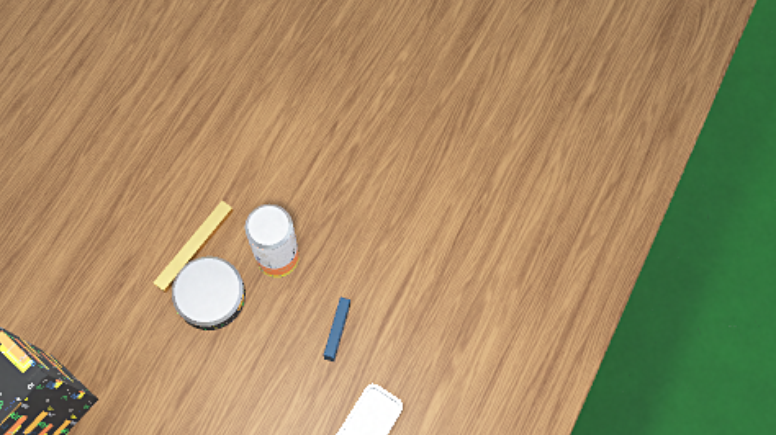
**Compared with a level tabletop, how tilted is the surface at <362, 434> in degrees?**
0

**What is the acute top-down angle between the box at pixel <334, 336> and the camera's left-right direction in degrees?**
75

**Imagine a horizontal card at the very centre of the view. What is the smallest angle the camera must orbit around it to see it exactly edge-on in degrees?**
72

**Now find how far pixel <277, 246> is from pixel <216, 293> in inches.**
5

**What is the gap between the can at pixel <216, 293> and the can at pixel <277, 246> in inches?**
1

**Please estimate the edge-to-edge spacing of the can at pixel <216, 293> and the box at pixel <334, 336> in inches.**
4

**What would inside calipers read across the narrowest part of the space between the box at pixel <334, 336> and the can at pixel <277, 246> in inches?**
3

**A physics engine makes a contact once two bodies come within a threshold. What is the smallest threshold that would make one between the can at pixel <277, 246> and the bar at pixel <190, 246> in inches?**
2

